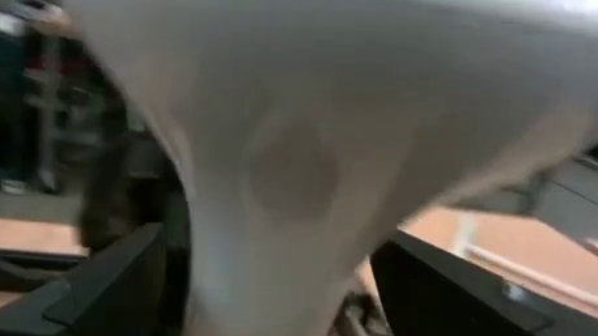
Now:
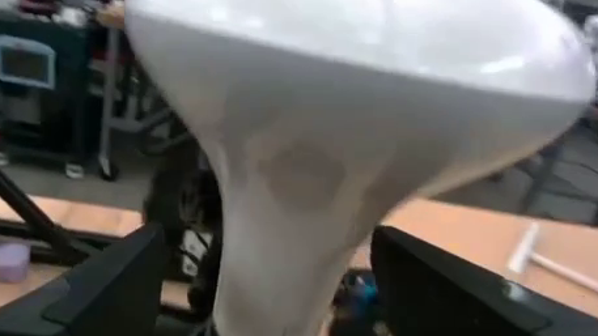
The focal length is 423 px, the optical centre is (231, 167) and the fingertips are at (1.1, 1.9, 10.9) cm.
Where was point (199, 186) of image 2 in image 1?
[131, 196]
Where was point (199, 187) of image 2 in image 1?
[131, 197]
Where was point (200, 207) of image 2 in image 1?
[132, 219]
